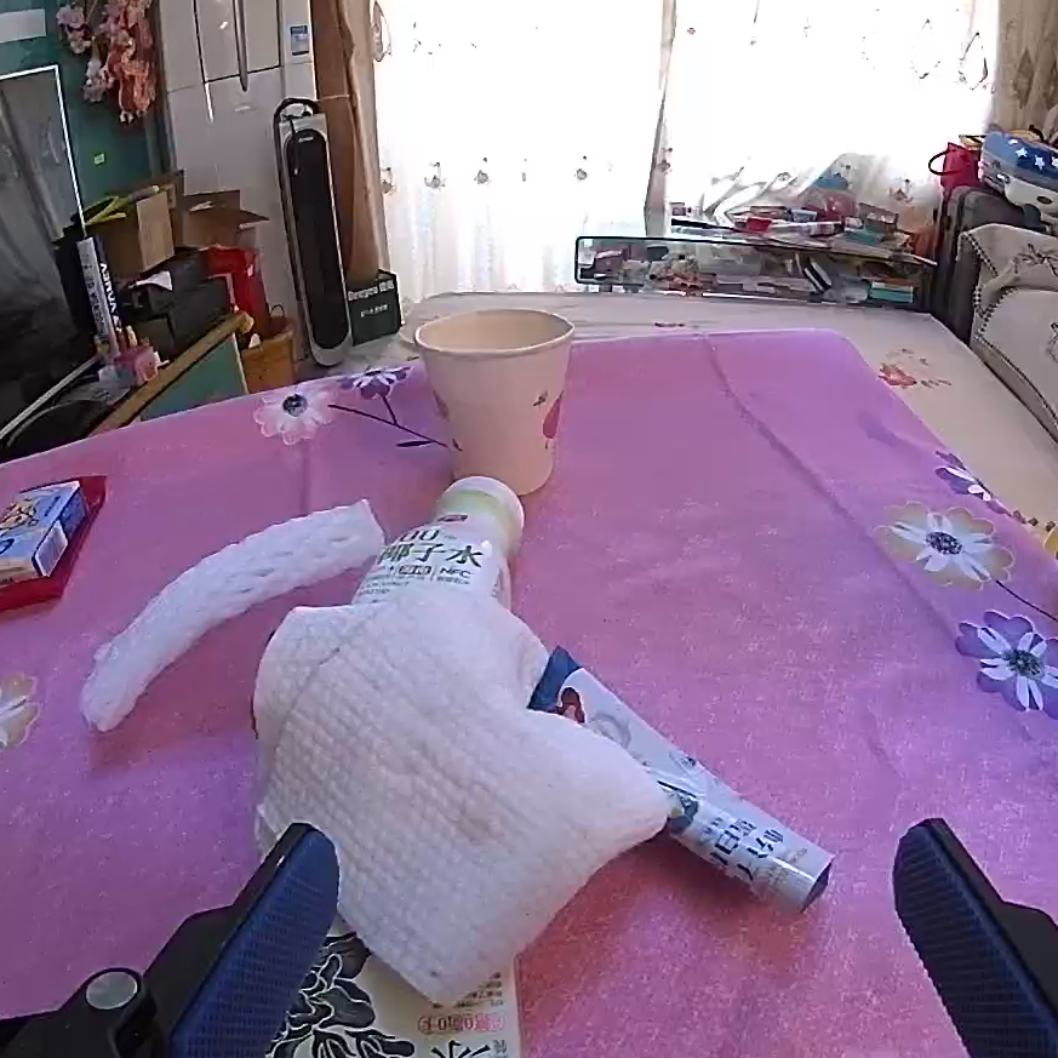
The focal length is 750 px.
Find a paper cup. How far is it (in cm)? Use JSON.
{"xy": [493, 396], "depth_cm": 33.3}
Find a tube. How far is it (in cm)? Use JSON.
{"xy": [709, 821], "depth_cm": 20.3}
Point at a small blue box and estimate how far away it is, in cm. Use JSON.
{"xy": [27, 542], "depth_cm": 30.8}
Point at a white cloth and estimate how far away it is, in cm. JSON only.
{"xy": [445, 772], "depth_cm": 17.6}
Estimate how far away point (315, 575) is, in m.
0.249
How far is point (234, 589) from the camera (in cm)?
24.0
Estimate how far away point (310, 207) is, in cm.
189.2
